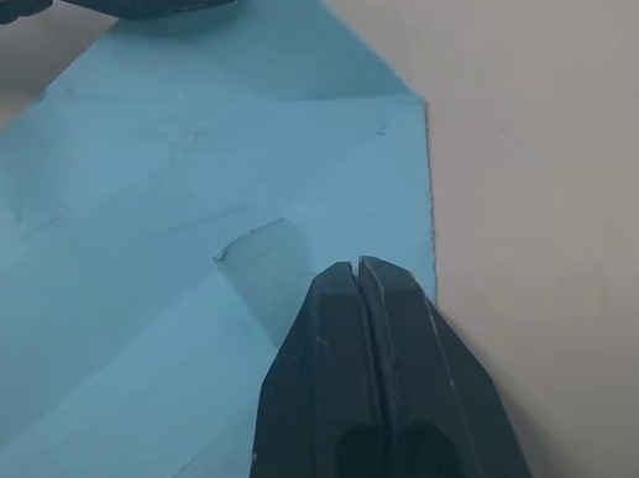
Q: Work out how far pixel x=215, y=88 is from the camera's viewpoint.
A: 12.7 cm
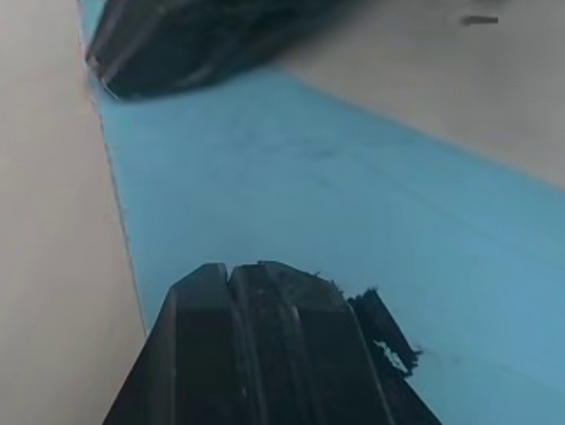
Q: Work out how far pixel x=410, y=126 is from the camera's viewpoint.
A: 11.4 cm
